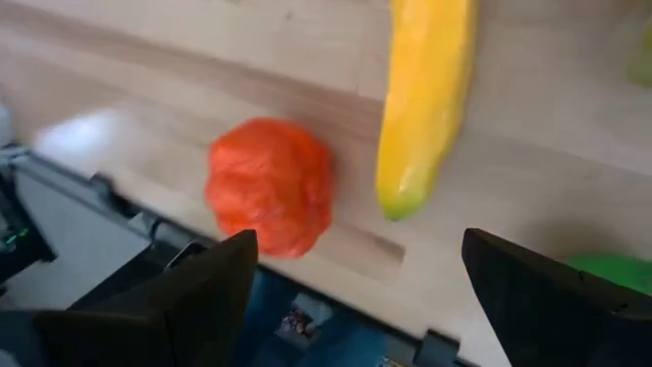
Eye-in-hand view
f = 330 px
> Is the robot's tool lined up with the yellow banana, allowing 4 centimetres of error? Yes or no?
no
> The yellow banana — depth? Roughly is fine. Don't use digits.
twelve centimetres
